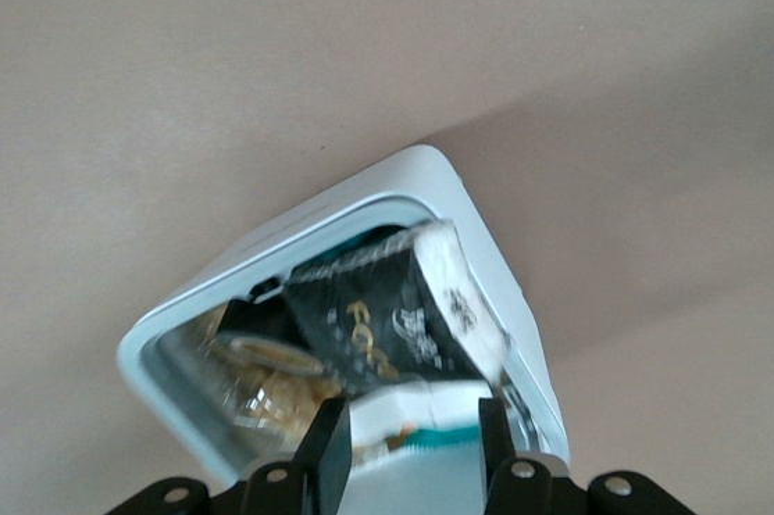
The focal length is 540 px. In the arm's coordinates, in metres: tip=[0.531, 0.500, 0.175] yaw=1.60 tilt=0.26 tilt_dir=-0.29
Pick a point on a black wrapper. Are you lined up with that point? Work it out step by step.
Black wrapper: at (363, 317)
Spot straight below the gripper: (423, 367)
Offset right in the picture ≈ -0.020 m
Offset up in the picture ≈ 0.019 m
Picture right, in the arm's axes = (cos(yaw), sin(yaw)) = (cos(1.60), sin(1.60)) = (-0.029, 1.000)
Picture up, in the arm's axes = (-sin(yaw), cos(yaw)) = (-1.000, -0.029)
Move = offset right × picture right + offset up × picture up = -0.020 × (-0.029, 1.000) + 0.019 × (-1.000, -0.029) = (-0.018, -0.021) m
New position = tip + move = (0.531, 0.500) + (-0.018, -0.021) = (0.513, 0.479) m
Distance to move = √((-0.018)² + (-0.021)²) = 0.028 m
Lined up (within 0.02 m)? 0.028 ≥ 0.02, so no
